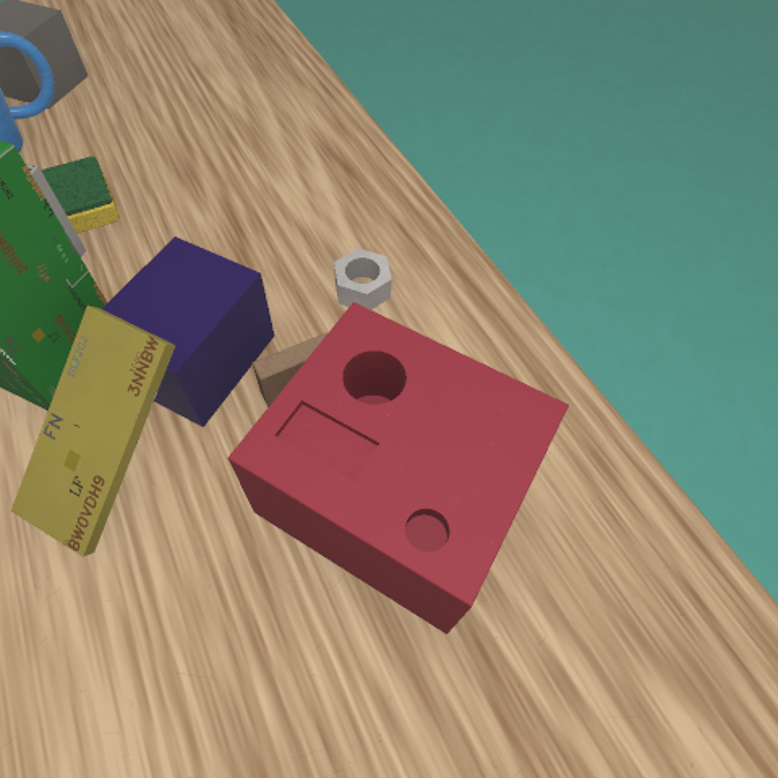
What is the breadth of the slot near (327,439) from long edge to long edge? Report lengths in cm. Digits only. 2.3
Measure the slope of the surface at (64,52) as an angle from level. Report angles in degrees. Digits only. 90
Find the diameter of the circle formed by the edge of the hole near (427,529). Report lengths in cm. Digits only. 1.9
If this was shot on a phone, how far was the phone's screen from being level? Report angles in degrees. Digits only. 32
